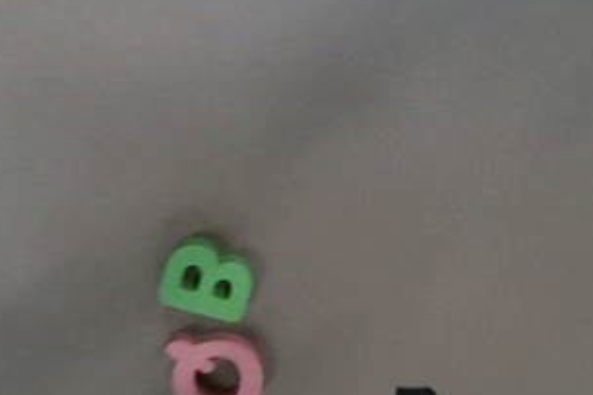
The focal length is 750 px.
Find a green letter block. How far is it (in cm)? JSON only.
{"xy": [204, 281], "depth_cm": 26.5}
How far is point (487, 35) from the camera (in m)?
0.26
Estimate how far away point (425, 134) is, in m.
0.27
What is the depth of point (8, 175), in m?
0.26
